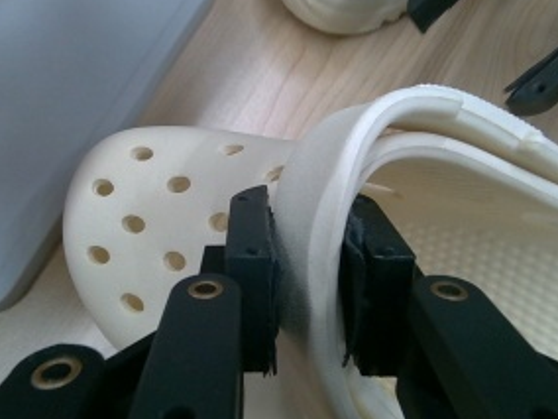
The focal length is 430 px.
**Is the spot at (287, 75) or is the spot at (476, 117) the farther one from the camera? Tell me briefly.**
The spot at (287, 75) is further away.

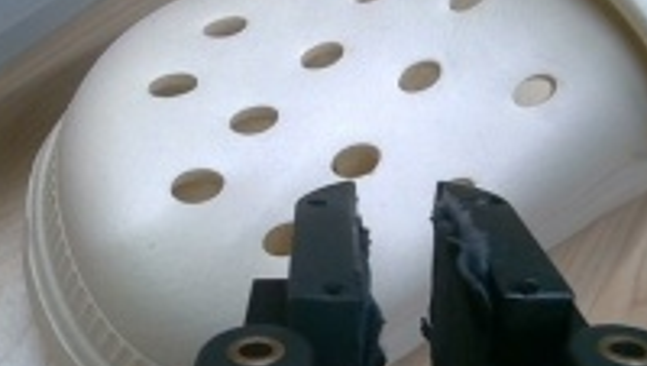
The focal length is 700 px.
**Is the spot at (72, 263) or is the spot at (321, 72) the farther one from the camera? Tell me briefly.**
The spot at (321, 72) is further away.

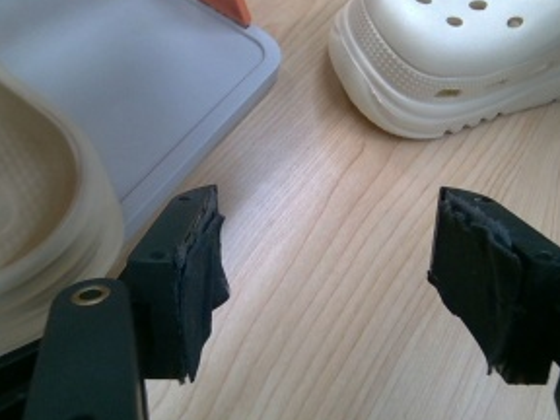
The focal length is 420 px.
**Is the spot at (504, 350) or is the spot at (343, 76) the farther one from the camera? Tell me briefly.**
The spot at (343, 76) is further away.

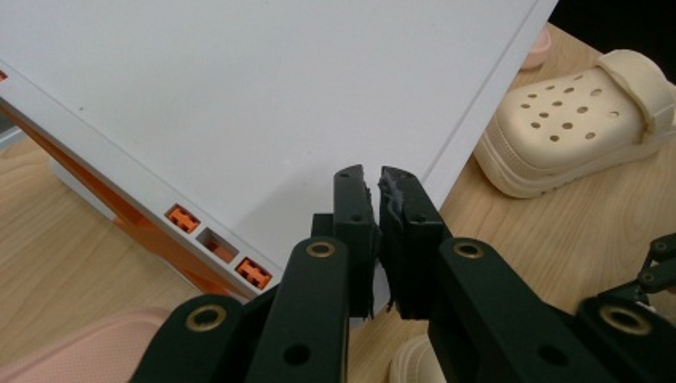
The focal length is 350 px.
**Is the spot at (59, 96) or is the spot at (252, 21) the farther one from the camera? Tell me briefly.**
The spot at (252, 21) is further away.

